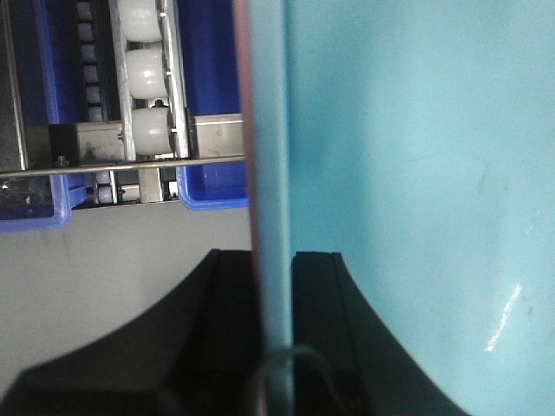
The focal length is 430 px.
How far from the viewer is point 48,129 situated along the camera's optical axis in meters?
0.27

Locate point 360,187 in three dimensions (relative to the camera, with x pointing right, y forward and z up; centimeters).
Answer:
(3.7, 16.9, 0.0)

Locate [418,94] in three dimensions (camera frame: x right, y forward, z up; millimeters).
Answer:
(60, 171, 38)

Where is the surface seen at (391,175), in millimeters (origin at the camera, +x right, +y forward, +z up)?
(49, 171, 5)

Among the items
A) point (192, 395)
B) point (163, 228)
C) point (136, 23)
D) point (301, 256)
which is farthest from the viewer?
point (163, 228)

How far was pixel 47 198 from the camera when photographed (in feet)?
0.93

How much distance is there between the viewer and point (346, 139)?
166 mm

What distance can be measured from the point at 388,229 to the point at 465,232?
33 mm

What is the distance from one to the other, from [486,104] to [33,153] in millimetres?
241

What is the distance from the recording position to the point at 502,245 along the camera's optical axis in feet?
0.60

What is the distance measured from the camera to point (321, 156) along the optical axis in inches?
6.50

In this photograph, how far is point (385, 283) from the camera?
17.8cm

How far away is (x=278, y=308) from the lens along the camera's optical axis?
0.09m

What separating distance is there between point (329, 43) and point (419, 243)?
0.09 m

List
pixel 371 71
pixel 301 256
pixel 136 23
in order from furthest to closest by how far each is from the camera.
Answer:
pixel 136 23 > pixel 371 71 > pixel 301 256

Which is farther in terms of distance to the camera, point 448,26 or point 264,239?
point 448,26

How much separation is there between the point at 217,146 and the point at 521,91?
0.18m

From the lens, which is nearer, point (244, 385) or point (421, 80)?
point (244, 385)

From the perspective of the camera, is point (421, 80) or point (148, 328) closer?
point (148, 328)

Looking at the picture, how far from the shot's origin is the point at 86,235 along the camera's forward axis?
0.96 meters

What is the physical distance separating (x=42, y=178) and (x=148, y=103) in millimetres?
83

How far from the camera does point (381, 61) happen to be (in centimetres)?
16.5
